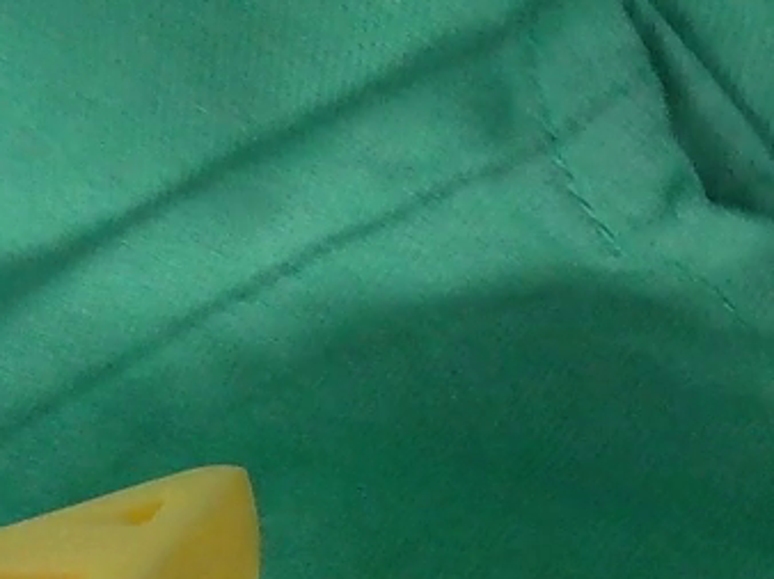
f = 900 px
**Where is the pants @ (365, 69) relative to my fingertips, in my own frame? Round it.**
0.02 meters left; 0.03 meters up; 0.04 meters forward

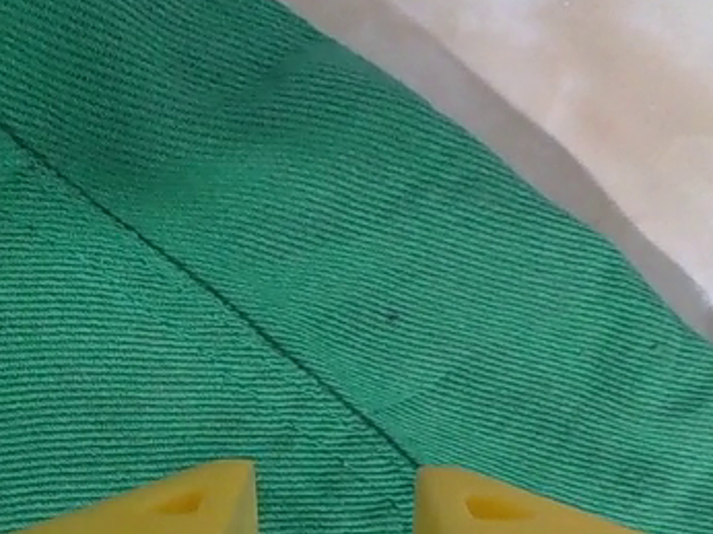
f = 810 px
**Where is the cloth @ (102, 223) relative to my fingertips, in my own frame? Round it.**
0.04 meters left; 0.01 meters up; 0.05 meters forward

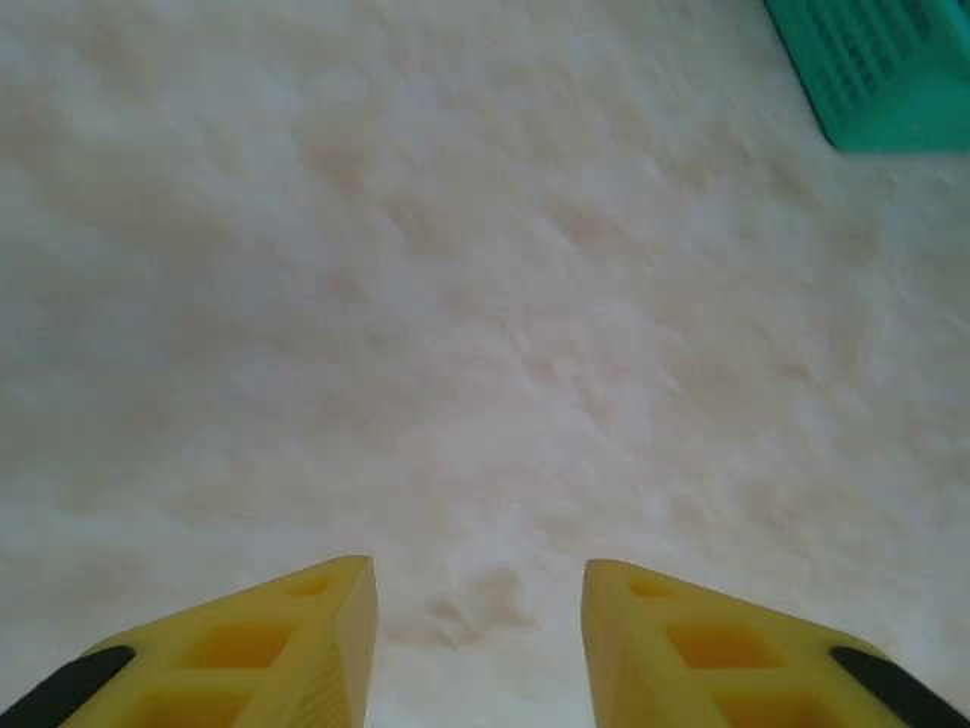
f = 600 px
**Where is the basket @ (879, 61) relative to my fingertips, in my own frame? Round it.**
0.24 meters right; 0.08 meters up; 0.33 meters forward

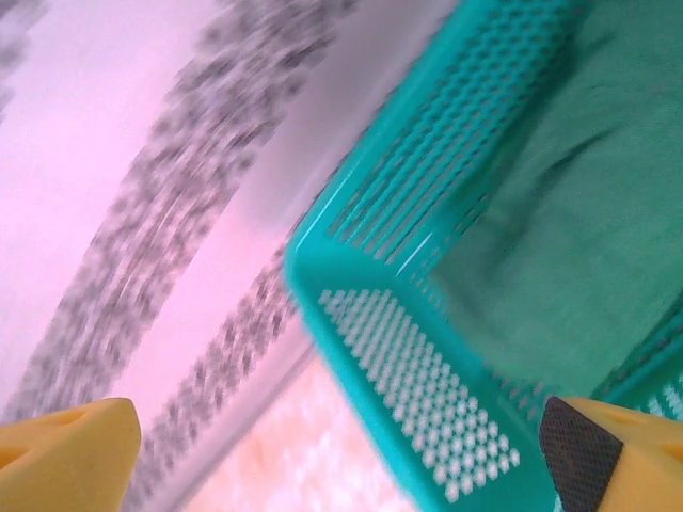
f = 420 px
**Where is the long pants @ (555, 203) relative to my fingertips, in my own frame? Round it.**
0.11 meters right; 0.01 meters up; 0.14 meters forward

